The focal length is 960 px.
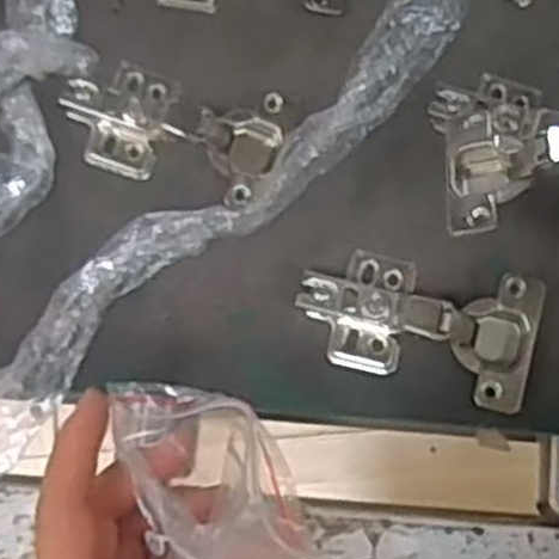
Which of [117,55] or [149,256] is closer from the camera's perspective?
[149,256]

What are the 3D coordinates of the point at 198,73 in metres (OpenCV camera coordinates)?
(-0.041, -0.105, 0.487)

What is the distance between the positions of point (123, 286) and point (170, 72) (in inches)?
4.69

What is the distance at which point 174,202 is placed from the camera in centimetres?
47.1

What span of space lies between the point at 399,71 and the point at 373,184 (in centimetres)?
5.7

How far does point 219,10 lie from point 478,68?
137mm

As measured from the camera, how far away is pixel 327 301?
0.44m

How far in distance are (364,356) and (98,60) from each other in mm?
200

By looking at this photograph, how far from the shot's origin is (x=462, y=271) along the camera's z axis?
453 mm

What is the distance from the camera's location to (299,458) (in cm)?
111.8

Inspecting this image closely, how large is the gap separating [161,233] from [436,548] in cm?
18.8

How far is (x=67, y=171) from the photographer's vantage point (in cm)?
46.8

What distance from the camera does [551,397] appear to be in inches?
17.48

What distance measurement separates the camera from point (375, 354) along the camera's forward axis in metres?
0.45

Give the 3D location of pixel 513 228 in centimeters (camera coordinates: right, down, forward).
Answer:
(11.2, -2.4, 45.0)

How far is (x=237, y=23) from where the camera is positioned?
0.49 meters

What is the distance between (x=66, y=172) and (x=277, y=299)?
0.388 ft

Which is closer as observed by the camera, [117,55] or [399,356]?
[399,356]

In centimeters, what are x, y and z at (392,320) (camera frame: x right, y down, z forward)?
(5.1, 1.8, 43.2)

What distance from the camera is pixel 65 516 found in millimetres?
331
